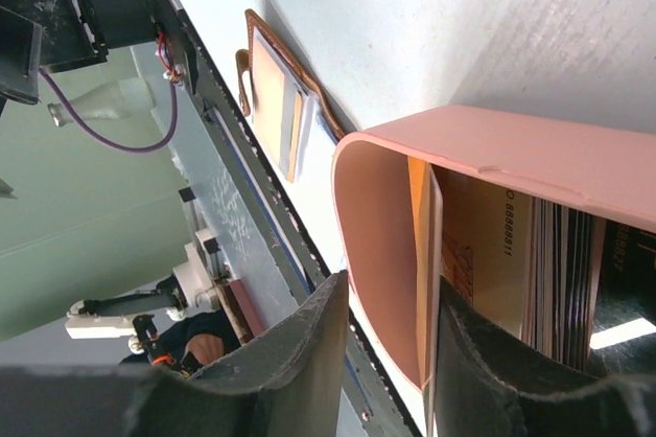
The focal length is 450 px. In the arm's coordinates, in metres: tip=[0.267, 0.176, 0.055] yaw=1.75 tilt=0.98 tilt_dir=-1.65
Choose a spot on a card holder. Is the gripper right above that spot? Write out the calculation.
Card holder: at (253, 21)
Going straight down, the gripper lands at: (444, 253)
Error right in the picture ≈ -0.186 m
Error up in the picture ≈ 0.039 m
Picture right, in the arm's axes = (cos(yaw), sin(yaw)) = (cos(1.75), sin(1.75)) = (-0.178, 0.984)
Picture up, in the arm's axes = (-sin(yaw), cos(yaw)) = (-0.984, -0.178)
Move = error right × picture right + error up × picture up = -0.186 × (-0.178, 0.984) + 0.039 × (-0.984, -0.178) = (-0.005, -0.190) m
Goal = tip + move = (0.267, 0.176) + (-0.005, -0.190) = (0.262, -0.014) m
Length of the move = √((-0.005)² + (-0.190)²) = 0.190 m
Lined up (within 0.02 m)? 0.190 ≥ 0.02, so no
